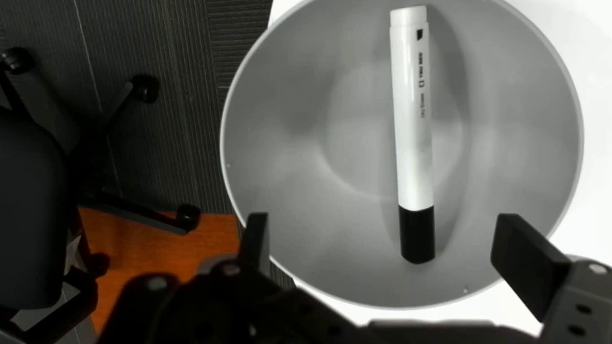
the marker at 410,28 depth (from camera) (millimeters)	200
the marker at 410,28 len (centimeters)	13.9
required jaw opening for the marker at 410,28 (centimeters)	1.9
